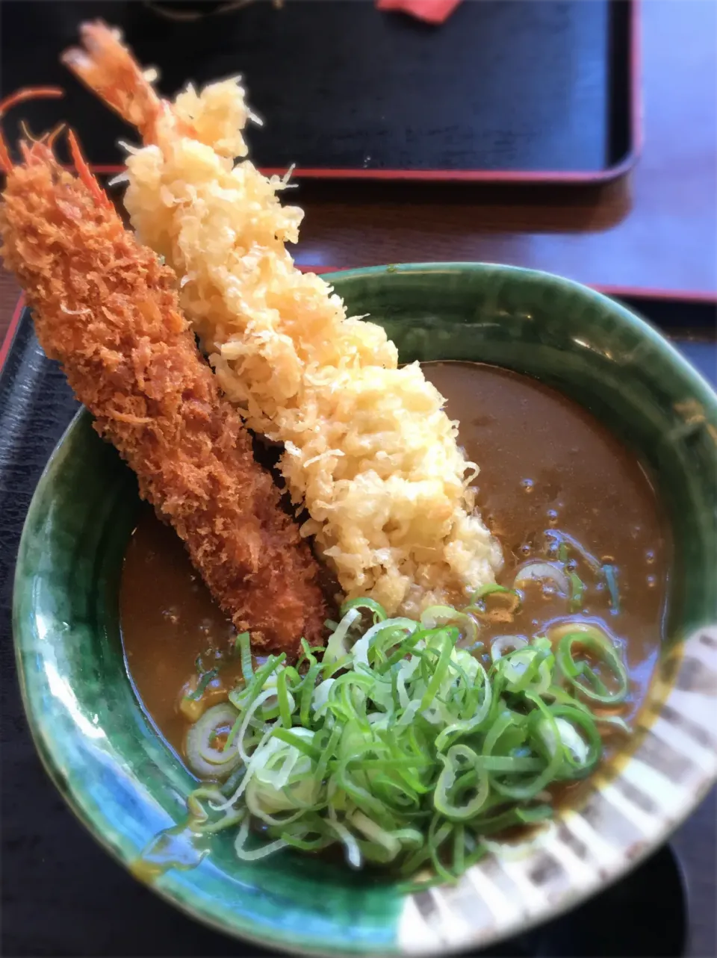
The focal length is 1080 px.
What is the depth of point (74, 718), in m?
0.270
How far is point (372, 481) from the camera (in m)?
0.302
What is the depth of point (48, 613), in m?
0.285
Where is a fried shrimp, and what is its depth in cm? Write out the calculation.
Location: (298, 349)
Opposite edges: (92, 24), (456, 603)
Apparent size = sqrt((456 - 92)**2 + (603 - 24)**2) = 684 px
Real size ~ 19.3 cm
Depth = focal length * real size / apparent size = 1080 * 19.3 / 684 = 30.5 cm
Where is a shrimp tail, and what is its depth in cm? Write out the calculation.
Location: (116, 77)
Opposite edges: (80, 28), (155, 136)
Apparent size = sqrt((155 - 80)**2 + (136 - 28)**2) = 131 px
Real size ~ 3.5 cm
Depth = focal length * real size / apparent size = 1080 * 3.5 / 131 = 28.9 cm
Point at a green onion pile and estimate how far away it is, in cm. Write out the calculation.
Location: (405, 735)
Opposite edges: (191, 797), (628, 686)
Apparent size = sqrt((628 - 191)**2 + (797 - 686)**2) = 451 px
Real size ~ 11.1 cm
Depth = focal length * real size / apparent size = 1080 * 11.1 / 451 = 26.6 cm
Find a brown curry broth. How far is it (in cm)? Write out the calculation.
Location: (511, 500)
Opposite edges: (124, 630), (649, 481)
Apparent size = sqrt((649 - 124)**2 + (630 - 481)**2) = 546 px
Real size ~ 15.9 cm
Depth = focal length * real size / apparent size = 1080 * 15.9 / 546 = 31.5 cm
